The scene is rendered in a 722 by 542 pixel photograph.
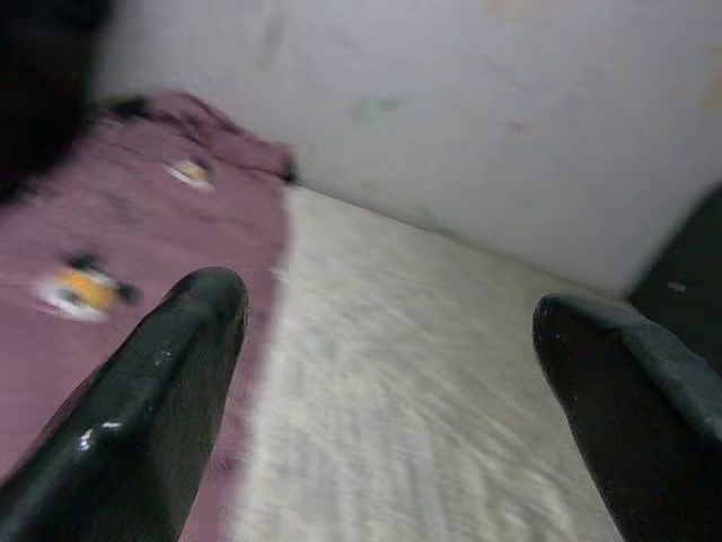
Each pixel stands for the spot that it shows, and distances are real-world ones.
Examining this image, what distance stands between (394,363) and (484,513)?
0.27 metres

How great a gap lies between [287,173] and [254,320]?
0.63m

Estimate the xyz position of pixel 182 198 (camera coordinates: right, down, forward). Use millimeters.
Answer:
(-355, -138, 898)

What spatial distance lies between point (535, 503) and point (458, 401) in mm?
184

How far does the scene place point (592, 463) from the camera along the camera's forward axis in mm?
80

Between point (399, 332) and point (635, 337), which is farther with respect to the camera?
point (399, 332)

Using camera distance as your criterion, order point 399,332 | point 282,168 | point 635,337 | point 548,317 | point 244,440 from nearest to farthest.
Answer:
point 635,337 < point 548,317 < point 244,440 < point 399,332 < point 282,168

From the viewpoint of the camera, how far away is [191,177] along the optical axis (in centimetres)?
96.5

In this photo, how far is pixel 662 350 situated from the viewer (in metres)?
0.07

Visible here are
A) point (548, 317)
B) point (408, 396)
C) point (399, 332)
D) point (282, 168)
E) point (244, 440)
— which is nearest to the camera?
point (548, 317)

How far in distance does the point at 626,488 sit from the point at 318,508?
495 millimetres

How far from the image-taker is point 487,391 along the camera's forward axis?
0.82 metres

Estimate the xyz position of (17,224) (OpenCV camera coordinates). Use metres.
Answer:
(-0.514, -0.066, 0.679)

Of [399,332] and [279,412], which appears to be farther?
[399,332]

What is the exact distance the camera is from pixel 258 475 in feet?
1.66

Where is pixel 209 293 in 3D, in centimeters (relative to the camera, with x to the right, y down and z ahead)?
(-2.9, 0.5, 8.6)

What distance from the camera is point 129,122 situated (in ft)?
3.49

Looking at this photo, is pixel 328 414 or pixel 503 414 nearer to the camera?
pixel 328 414

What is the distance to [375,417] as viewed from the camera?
654 millimetres

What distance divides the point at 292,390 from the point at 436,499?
233 mm

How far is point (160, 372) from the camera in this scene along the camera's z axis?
63mm

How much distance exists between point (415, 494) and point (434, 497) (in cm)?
2.7

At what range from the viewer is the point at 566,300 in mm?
94
